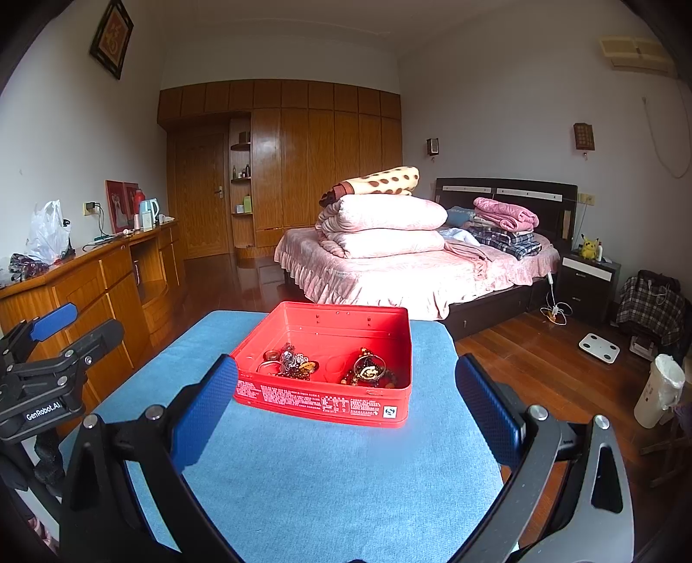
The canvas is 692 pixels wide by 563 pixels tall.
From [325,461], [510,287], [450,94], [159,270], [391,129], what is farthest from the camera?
[391,129]

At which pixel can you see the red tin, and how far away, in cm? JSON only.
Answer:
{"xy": [328, 400], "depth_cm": 29.4}

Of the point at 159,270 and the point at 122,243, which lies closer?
the point at 122,243

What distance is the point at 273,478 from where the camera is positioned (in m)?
0.22

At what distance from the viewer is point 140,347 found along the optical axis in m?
1.08

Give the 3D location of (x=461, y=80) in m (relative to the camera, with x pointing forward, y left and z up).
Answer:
(2.328, -1.402, 2.495)

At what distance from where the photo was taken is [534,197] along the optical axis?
75.87 inches

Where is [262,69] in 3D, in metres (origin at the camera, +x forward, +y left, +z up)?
(2.598, 1.154, 2.902)

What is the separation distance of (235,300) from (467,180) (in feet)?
9.03

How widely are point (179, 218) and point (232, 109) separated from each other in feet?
5.72

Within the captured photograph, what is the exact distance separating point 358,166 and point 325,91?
1.24 metres

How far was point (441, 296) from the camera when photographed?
120.9 cm

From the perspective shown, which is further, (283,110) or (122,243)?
(283,110)

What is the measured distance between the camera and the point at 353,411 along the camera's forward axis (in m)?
0.29

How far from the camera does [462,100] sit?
7.988 feet

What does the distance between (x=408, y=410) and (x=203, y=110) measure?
3800 mm

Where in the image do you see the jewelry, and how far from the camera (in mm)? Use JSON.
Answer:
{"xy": [368, 372], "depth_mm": 379}

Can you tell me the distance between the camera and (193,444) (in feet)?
0.20

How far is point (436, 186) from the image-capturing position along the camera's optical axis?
3173 millimetres
